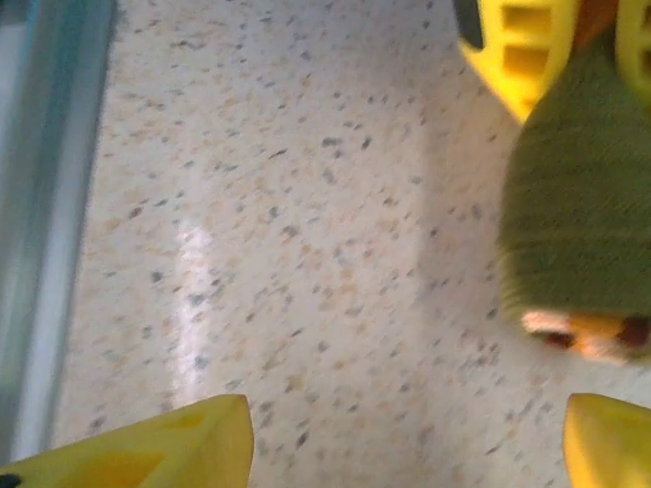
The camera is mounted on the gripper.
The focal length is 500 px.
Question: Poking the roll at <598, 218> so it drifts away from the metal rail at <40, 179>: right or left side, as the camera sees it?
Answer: Left

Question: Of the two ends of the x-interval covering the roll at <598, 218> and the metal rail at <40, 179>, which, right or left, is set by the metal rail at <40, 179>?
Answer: Left

